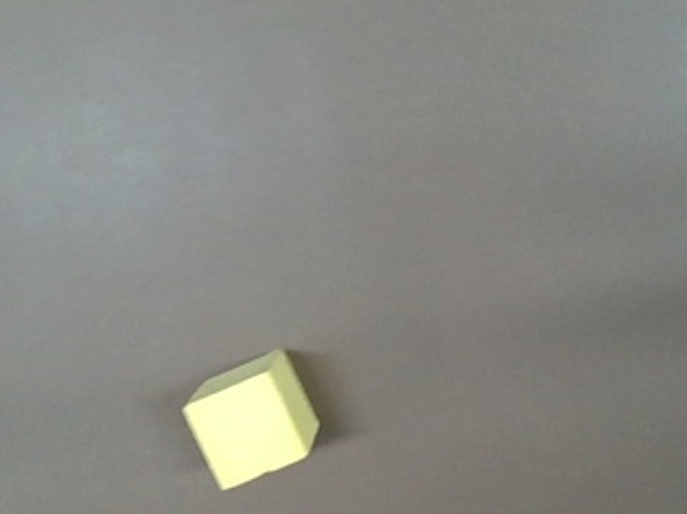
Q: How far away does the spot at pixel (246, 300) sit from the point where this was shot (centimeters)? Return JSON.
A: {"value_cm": 56.8}
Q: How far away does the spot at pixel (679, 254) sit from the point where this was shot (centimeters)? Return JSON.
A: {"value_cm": 54.5}
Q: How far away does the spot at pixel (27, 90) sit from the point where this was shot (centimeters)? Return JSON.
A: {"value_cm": 56.1}
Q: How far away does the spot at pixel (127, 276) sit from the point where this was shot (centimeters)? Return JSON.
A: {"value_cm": 57.2}
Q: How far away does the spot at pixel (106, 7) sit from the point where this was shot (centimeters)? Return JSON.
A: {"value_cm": 55.1}
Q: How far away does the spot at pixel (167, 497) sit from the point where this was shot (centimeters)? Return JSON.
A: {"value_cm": 58.9}
